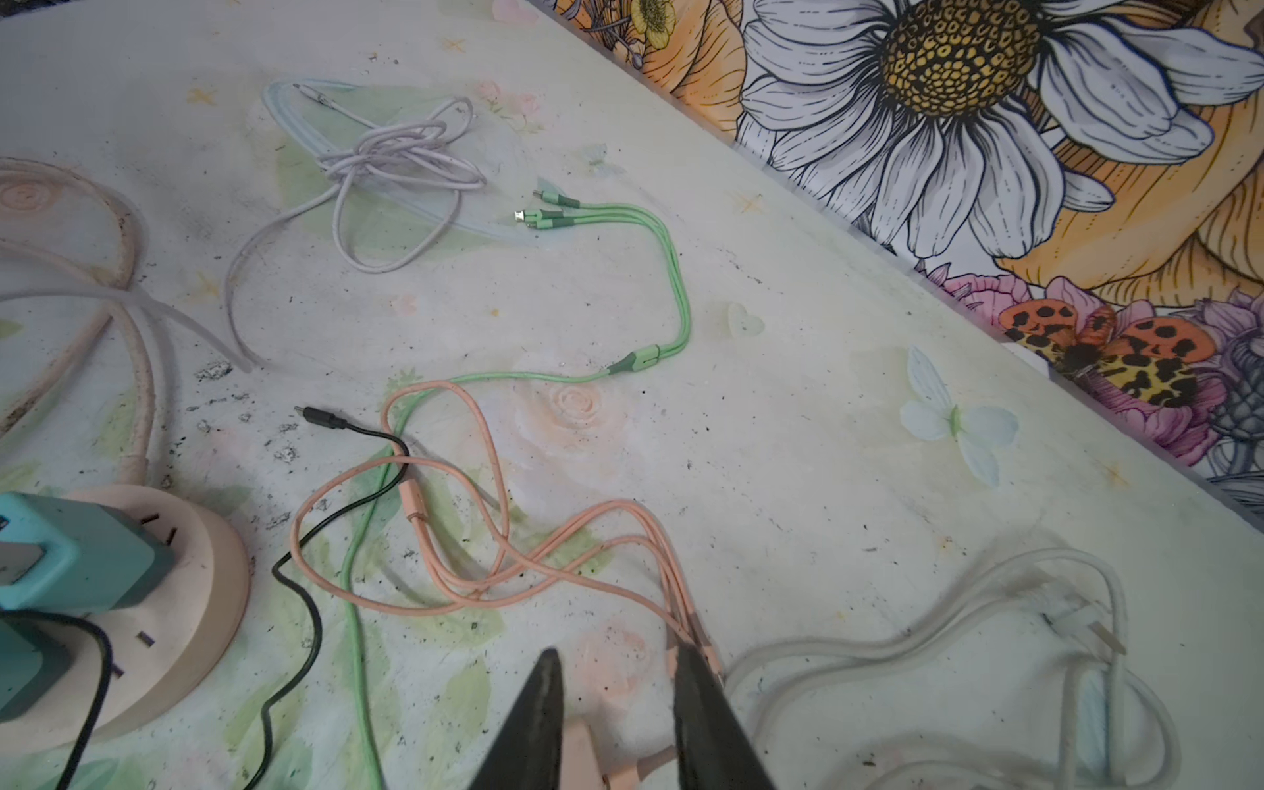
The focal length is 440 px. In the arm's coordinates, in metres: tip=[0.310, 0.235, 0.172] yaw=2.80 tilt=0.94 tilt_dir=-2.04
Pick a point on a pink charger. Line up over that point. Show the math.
Pink charger: at (588, 752)
Going straight down, the gripper lands at: (564, 659)
Gap right in the picture ≈ 0.011 m
Gap up in the picture ≈ -0.036 m
Picture right, in the arm's axes = (cos(yaw), sin(yaw)) = (cos(2.80), sin(2.80)) = (-0.942, 0.335)
Picture up, in the arm's axes = (-sin(yaw), cos(yaw)) = (-0.335, -0.942)
Move = gap right * picture right + gap up * picture up = 0.011 * (-0.942, 0.335) + (-0.036) * (-0.335, -0.942) = (0.002, 0.038) m
New position = tip + move = (0.310, 0.235) + (0.002, 0.038) = (0.312, 0.273) m
Distance to move = sqrt(0.002^2 + 0.038^2) = 0.038 m
Lined up already (within 0.02 m)? 0.038 >= 0.02, so no
